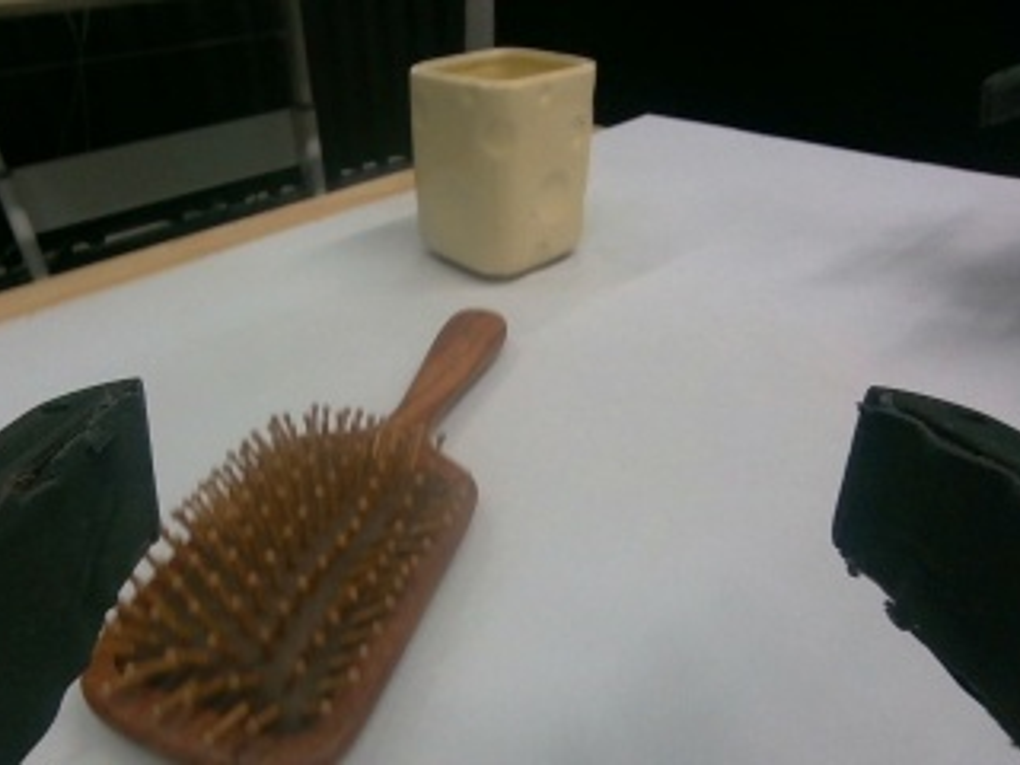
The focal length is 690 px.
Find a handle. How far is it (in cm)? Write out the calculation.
Location: (470, 342)
Edges: (425, 357), (471, 384)
Span in the image = sqrt((471 - 425)**2 + (384 - 357)**2) = 53 px
Real span ~ 2.5 cm
Distance = focal length * real span / span in the image = 690 * 2.5 / 53 = 32.5 cm
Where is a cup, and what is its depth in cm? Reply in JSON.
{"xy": [502, 100], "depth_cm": 34.6}
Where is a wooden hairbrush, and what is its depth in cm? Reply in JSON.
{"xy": [262, 619], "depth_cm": 18.2}
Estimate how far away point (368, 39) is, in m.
2.059
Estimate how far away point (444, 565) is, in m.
0.220
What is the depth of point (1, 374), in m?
0.351
